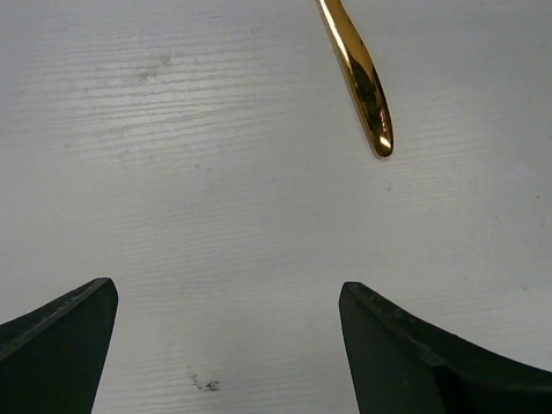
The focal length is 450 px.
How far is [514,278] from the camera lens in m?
0.274

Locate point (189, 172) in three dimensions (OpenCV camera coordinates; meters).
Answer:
(-0.050, -0.019, 0.259)

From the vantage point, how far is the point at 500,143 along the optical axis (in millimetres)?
274

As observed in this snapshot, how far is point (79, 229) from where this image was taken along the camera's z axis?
0.254 meters

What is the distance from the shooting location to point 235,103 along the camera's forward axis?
26.2cm

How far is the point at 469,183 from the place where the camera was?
0.894 feet

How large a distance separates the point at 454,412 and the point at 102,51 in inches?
10.07

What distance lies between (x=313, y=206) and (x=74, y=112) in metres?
0.147

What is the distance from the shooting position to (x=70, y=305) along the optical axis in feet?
0.368

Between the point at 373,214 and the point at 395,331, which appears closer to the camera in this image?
the point at 395,331

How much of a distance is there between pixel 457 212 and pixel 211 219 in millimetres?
144

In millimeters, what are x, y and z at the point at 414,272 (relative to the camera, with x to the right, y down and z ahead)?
(81, 39, 269)

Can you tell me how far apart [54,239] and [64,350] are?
0.168 metres

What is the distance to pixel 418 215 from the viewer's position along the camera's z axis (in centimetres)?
27.0

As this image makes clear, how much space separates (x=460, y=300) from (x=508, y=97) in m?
0.121

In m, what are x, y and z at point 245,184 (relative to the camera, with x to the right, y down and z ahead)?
(-0.018, -0.013, 0.262)

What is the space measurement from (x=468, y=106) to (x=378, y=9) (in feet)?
0.249

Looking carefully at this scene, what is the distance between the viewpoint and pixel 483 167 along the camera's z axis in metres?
0.273

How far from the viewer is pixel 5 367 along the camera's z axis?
7.8 centimetres

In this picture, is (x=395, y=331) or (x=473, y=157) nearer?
(x=395, y=331)
